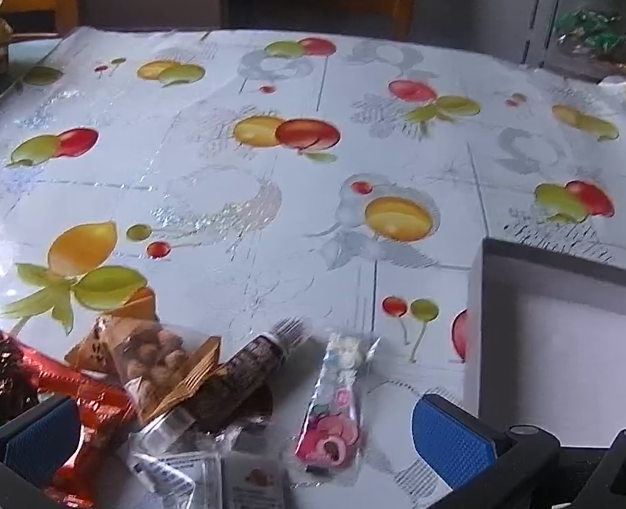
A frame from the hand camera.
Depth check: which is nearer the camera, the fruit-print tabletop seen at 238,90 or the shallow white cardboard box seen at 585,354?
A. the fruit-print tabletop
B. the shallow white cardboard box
B
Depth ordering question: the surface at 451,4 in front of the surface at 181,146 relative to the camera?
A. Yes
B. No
B
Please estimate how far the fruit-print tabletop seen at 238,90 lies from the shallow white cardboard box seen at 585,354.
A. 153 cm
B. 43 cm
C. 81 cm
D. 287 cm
B
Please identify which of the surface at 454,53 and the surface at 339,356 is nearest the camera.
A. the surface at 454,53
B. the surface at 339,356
B
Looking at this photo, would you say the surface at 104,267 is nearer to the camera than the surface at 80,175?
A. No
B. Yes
B
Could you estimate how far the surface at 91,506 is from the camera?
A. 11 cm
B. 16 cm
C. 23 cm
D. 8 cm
C
